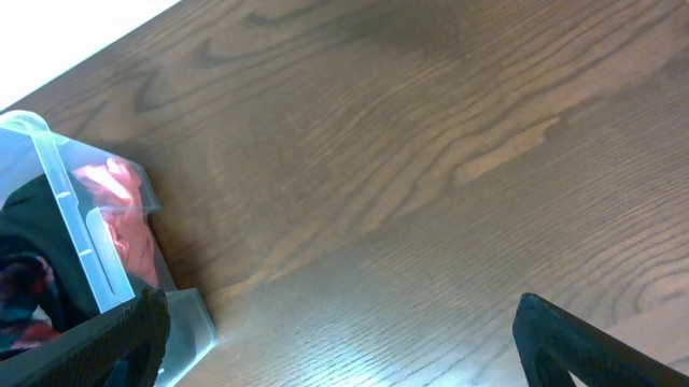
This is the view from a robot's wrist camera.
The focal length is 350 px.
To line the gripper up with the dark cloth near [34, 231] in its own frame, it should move 28 cm to the left and 9 cm down.
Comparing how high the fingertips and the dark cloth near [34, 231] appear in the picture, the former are lower.
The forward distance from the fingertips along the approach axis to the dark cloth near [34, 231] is 20 cm.
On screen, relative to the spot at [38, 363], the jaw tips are higher.
